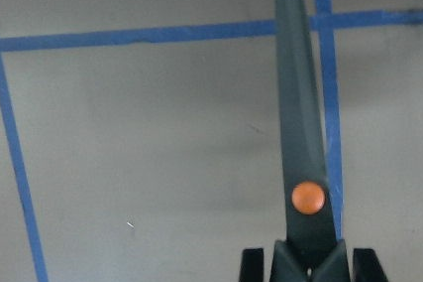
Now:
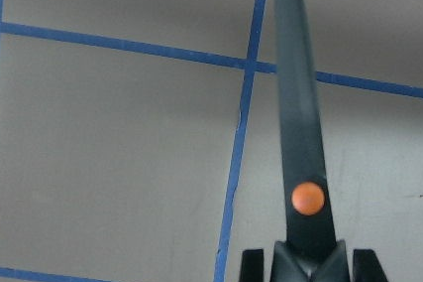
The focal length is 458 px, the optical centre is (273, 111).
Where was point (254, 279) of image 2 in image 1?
on the gripper
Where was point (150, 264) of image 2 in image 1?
out of view
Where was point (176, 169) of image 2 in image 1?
out of view
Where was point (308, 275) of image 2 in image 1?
moved
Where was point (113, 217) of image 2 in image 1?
out of view
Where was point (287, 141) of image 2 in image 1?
moved
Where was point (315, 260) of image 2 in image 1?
moved
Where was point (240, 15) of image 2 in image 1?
out of view
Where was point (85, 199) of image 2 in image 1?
out of view
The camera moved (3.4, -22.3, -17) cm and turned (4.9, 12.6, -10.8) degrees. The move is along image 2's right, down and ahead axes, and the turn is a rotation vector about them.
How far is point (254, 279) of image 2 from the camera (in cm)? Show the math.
In image 1: it moves with the camera, so can't triangulate
Estimated depth ≈ 13.5 cm
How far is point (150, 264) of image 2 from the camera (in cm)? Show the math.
In image 1: out of view, so can't triangulate
Estimated depth ≈ 46.6 cm
